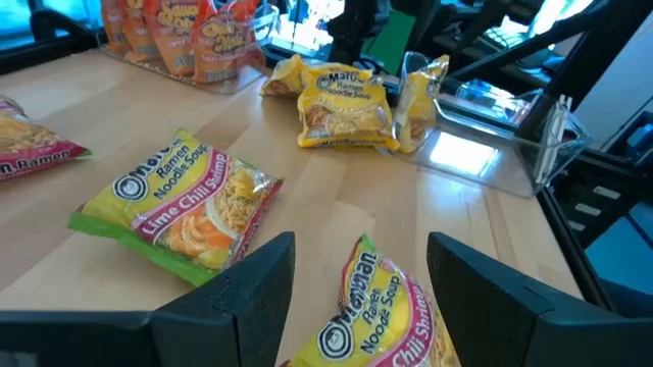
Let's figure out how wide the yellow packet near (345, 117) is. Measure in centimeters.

13

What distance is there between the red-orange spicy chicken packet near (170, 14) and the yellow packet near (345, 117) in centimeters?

29

